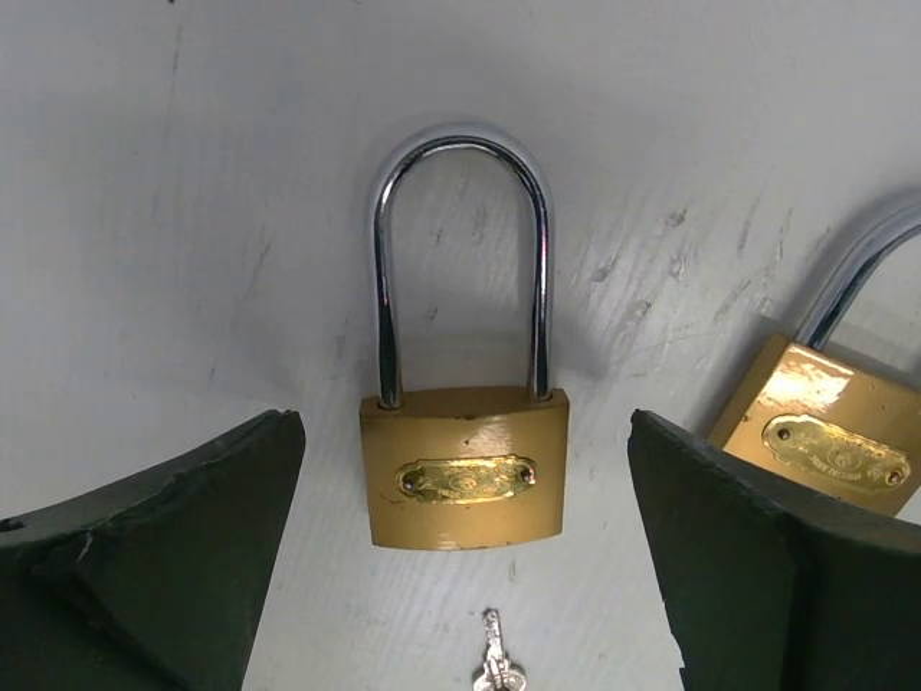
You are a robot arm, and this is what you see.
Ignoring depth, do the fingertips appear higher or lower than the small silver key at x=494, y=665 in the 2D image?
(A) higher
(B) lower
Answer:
(A)
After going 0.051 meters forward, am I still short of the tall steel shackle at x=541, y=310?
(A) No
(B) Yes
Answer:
(A)
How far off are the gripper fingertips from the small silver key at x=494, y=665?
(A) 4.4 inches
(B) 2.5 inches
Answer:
(A)
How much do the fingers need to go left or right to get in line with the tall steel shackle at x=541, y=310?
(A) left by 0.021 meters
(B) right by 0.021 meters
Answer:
(B)
